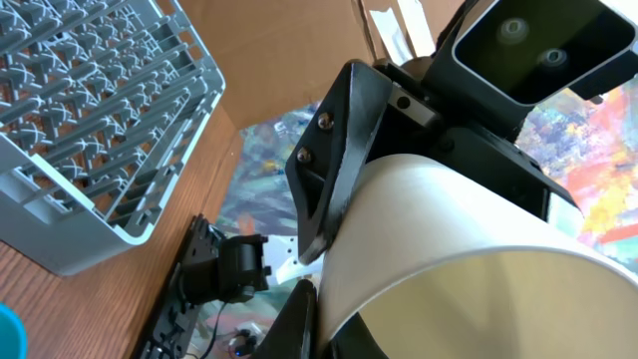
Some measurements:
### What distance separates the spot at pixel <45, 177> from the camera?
around 11.7 inches

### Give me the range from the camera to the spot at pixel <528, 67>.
around 5.1 inches

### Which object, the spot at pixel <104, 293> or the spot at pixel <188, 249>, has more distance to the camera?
the spot at pixel <188, 249>

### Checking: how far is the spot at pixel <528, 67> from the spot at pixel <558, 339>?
around 3.9 inches

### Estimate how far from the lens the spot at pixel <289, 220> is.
around 43.5 inches

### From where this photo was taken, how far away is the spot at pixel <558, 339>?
around 3.7 inches

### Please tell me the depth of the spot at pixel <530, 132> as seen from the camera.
around 41.4 inches

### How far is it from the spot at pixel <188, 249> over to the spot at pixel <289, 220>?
around 22.7 inches

